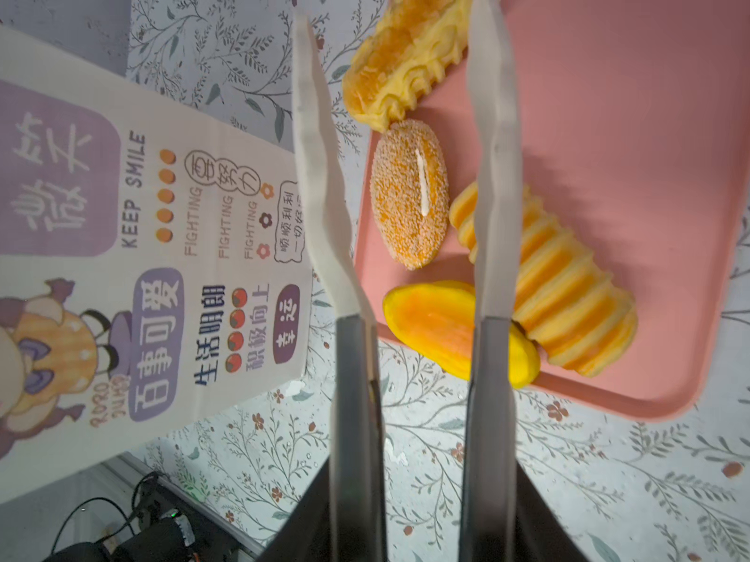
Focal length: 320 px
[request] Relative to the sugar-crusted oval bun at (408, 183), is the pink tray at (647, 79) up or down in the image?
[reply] Up
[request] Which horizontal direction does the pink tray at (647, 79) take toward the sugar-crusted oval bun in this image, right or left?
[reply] Left
